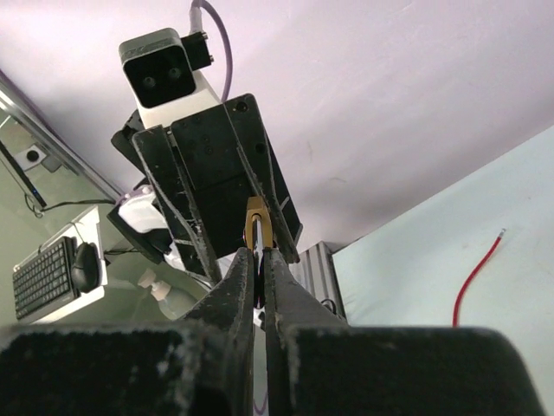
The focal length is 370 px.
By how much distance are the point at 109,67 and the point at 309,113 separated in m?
0.403

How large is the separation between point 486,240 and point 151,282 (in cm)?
71.9

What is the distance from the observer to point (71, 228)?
814 millimetres

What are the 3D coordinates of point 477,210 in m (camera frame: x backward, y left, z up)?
(-0.676, -0.357, -0.004)

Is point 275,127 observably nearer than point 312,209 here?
Yes

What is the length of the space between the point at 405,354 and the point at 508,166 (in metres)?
0.796

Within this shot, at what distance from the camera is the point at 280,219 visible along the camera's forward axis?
210 millimetres

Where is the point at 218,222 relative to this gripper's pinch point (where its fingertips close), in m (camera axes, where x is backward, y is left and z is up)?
(-0.108, 0.034, 0.008)

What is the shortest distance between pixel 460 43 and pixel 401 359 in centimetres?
80.8

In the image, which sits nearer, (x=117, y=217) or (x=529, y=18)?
(x=117, y=217)

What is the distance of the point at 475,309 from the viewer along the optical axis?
0.542 metres

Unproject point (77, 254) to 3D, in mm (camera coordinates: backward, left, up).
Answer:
(-756, 416, -96)

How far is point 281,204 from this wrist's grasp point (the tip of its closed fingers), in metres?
0.116

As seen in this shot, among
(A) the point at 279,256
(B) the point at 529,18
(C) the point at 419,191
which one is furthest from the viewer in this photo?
(C) the point at 419,191

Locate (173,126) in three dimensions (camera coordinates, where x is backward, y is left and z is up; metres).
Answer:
(-0.249, 0.070, 0.055)

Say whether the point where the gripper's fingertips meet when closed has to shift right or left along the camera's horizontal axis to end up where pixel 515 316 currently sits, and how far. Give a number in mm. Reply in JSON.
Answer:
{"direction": "right", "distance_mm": 321}

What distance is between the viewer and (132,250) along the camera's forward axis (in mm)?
881

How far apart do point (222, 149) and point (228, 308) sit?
0.183m

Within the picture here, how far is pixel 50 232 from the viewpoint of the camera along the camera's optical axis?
0.980 metres

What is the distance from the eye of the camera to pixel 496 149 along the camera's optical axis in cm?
80.4

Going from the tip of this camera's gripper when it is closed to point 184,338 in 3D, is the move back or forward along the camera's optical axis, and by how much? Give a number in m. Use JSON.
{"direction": "back", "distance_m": 0.116}

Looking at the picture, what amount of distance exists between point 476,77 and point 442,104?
0.075m

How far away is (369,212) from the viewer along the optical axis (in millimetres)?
881

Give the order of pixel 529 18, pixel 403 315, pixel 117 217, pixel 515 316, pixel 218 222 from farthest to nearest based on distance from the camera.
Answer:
pixel 529 18 → pixel 403 315 → pixel 117 217 → pixel 515 316 → pixel 218 222

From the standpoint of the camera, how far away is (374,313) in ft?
2.151

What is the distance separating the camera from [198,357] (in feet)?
0.107

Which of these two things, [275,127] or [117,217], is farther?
[275,127]
